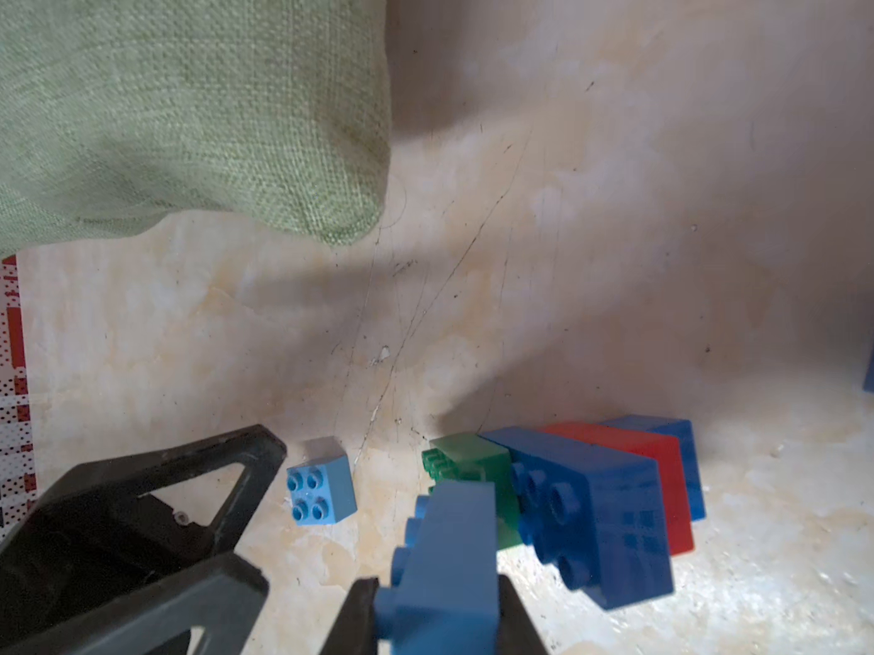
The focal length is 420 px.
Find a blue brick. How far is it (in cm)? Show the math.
Position in the image: (447, 654)
Edges: (376, 617), (498, 617)
Apparent size = 498 - 376 = 122 px
True size ≈ 2.2 cm
Distance from the camera = focal length × true size / apparent size = 420 × 2.2 / 122 = 7.6 cm
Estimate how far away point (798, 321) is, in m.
0.15
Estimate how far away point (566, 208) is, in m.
0.18
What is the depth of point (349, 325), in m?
0.24
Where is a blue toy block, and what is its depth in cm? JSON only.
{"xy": [591, 515], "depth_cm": 11.1}
